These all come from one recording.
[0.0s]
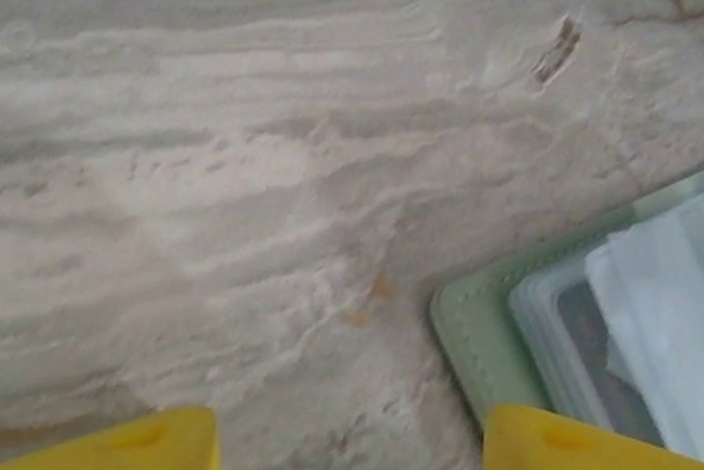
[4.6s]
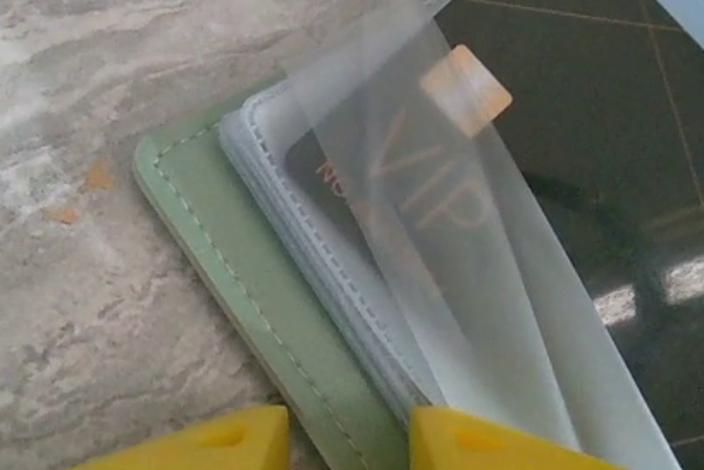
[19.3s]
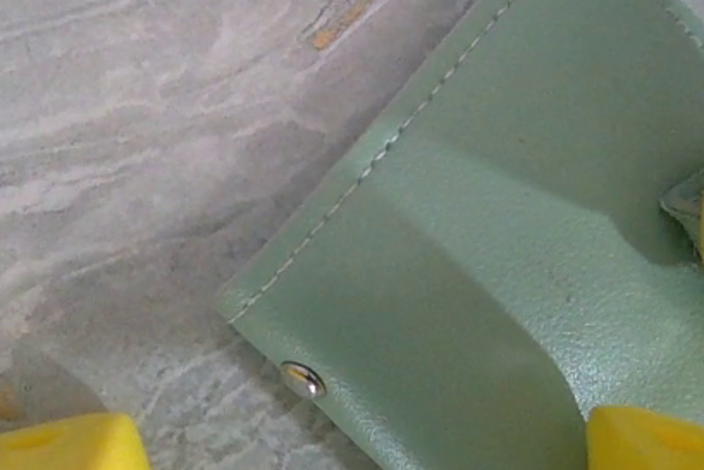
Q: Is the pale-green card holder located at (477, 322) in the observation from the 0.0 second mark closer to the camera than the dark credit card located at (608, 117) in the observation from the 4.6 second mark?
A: no
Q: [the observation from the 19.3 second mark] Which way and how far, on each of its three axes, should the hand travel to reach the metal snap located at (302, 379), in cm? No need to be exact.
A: left by 1 centimetre / up by 1 centimetre / forward by 0 centimetres
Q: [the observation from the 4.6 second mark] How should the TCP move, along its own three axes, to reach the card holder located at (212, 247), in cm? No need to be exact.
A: left by 2 centimetres / up by 2 centimetres / forward by 2 centimetres
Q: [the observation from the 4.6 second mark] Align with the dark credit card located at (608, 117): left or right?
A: right
